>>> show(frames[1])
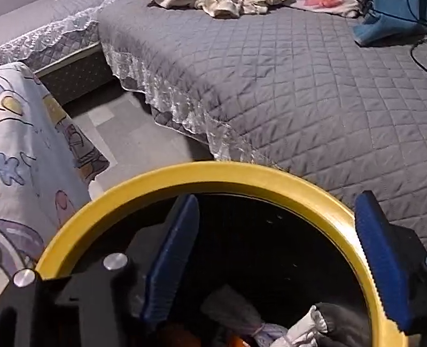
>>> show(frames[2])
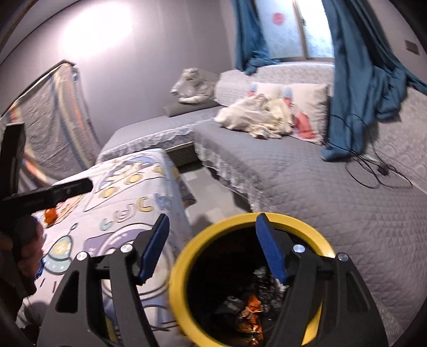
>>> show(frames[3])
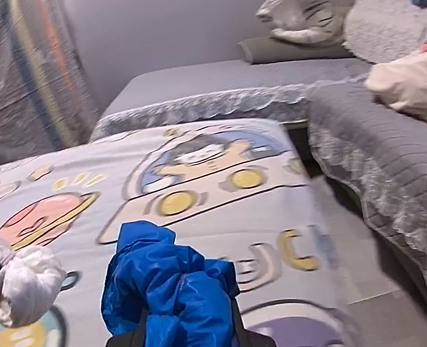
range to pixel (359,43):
178 centimeters
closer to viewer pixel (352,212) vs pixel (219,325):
pixel (219,325)
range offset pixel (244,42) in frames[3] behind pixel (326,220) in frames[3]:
82 centimeters
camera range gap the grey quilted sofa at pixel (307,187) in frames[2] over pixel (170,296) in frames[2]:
30 centimeters
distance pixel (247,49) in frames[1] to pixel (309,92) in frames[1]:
22 centimeters
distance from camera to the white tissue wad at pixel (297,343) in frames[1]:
31 centimeters
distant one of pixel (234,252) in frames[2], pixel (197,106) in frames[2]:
pixel (197,106) in frames[2]
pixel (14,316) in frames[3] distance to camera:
13 centimeters
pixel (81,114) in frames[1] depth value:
142 centimeters
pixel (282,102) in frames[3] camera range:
132 centimeters
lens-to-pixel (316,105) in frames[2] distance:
74 centimeters
